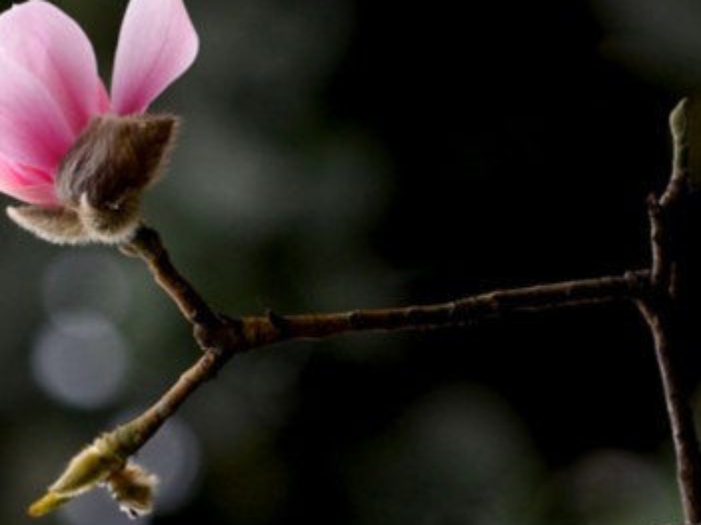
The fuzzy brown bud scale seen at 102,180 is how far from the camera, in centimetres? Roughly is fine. 53
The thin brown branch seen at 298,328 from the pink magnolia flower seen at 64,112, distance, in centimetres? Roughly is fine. 9
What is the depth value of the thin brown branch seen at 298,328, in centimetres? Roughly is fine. 48
